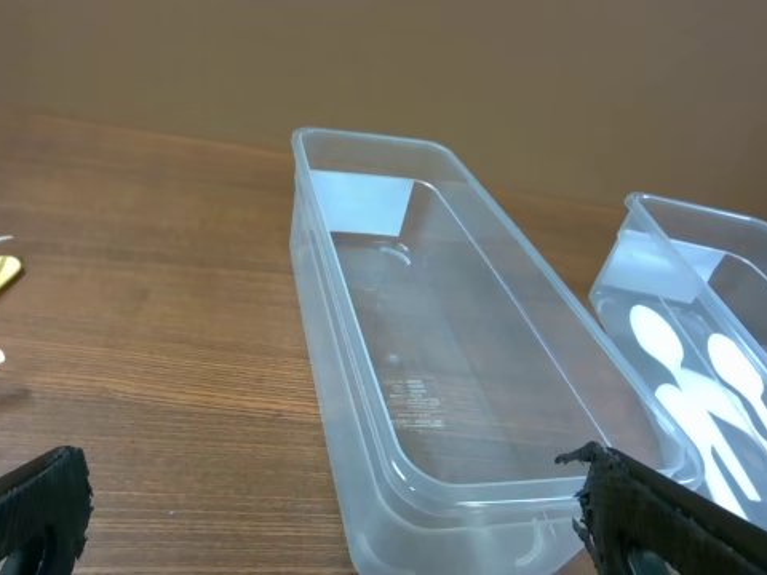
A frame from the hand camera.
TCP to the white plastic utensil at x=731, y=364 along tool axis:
9.8 in
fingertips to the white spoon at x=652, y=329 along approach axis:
11.7 in
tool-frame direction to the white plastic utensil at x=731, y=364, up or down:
Down
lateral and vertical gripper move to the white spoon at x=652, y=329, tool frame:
Right: 10.2 in / down: 5.7 in
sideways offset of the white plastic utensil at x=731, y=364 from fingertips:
Right: 11.5 in
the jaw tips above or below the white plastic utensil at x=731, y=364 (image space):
Below
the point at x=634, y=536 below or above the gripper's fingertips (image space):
Below
